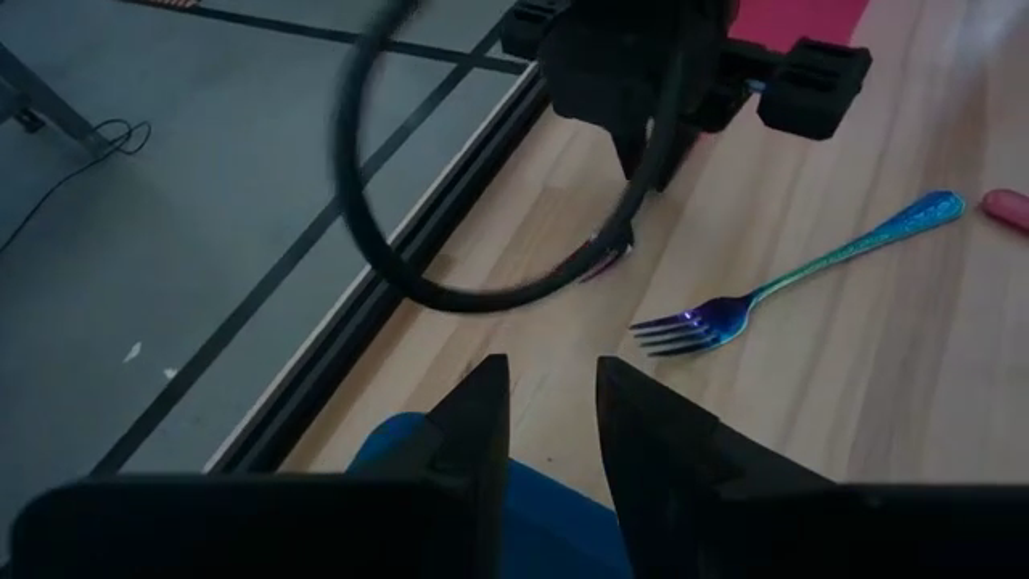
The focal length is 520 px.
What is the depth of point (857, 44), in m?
0.376
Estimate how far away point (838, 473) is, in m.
0.226
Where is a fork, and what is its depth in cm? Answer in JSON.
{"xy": [687, 332], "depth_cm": 27.0}
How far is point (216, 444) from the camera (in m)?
1.246
